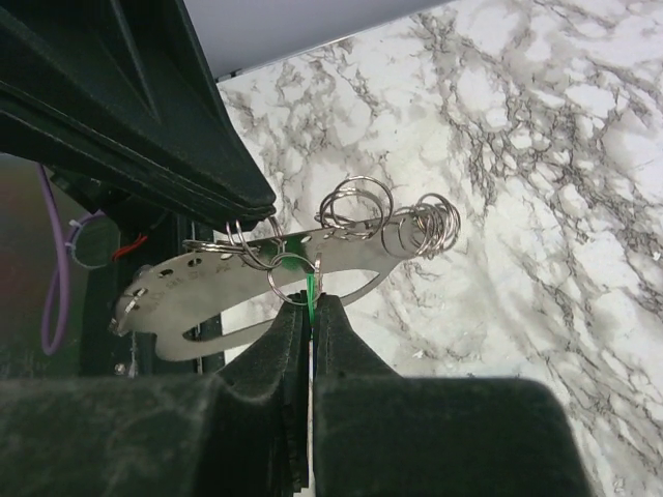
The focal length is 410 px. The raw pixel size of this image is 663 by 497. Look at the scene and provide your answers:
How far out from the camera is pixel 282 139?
0.525 meters

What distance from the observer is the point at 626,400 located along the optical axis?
301 millimetres

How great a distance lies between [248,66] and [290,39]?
82mm

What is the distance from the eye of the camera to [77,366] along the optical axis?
0.416m

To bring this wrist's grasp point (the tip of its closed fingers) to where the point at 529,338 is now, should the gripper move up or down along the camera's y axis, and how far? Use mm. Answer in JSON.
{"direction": "down", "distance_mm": 53}

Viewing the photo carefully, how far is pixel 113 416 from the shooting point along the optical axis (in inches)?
1.22

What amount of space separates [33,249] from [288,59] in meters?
0.439

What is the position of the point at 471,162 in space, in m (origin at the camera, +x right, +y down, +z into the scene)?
(0.150, -0.098, 0.443)

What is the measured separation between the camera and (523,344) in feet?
1.104

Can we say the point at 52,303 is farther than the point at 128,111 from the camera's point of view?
Yes

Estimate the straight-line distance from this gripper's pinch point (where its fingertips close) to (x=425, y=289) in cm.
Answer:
24.8

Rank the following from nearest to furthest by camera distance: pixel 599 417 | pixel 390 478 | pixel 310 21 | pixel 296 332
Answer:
pixel 390 478
pixel 296 332
pixel 599 417
pixel 310 21

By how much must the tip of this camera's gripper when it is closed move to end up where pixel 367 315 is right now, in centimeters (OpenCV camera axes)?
(3.6, 4.0, 23.0)

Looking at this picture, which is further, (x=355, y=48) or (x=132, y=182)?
(x=355, y=48)

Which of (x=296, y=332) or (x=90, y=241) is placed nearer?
(x=296, y=332)

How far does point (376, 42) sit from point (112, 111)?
56.8 cm

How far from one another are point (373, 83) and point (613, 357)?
41.8 centimetres

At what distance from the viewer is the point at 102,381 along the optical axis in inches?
1.31

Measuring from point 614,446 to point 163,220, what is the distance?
1.586ft

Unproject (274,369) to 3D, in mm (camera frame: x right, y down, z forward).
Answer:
(-12, 23, 80)

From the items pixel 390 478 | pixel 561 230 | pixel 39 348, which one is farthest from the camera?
pixel 39 348

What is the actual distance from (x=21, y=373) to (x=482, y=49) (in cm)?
66.8

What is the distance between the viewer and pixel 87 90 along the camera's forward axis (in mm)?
96

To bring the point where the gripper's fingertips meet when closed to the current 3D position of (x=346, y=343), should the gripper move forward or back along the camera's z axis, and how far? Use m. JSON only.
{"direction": "back", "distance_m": 0.054}

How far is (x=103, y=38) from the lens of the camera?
0.370ft

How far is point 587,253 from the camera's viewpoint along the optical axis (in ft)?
1.193

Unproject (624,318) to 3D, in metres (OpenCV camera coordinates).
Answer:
(0.238, 0.055, 0.330)
